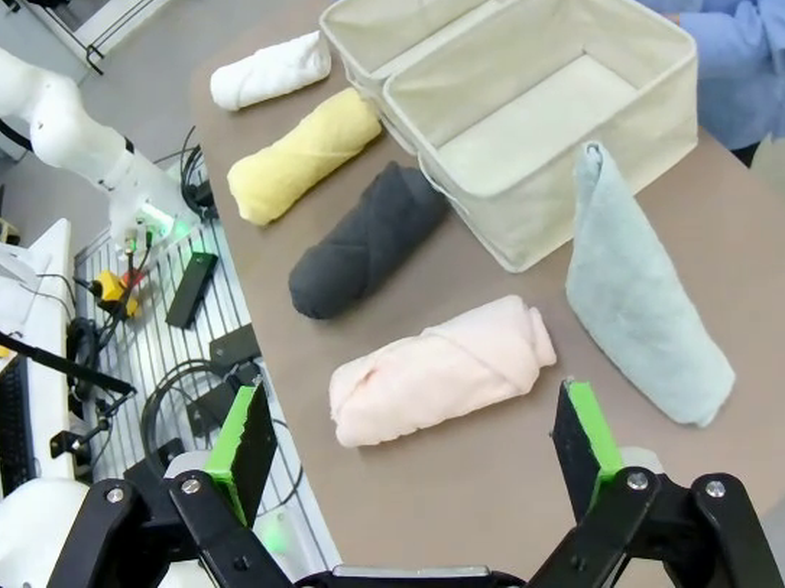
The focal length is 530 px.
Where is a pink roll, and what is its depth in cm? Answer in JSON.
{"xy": [477, 360], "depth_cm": 44.4}
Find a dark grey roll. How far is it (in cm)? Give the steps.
Position in the image: (396, 213)
Edges: (302, 314), (426, 181)
Span in the image = √((426 - 302)² + (314 - 181)²) = 182 px
Actual span ≈ 20.1 cm
Depth = focal length × actual span / span in the image = 530 × 20.1 / 182 = 58.5 cm
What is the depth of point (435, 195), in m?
0.582
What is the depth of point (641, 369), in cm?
41.9
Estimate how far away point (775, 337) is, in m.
0.410
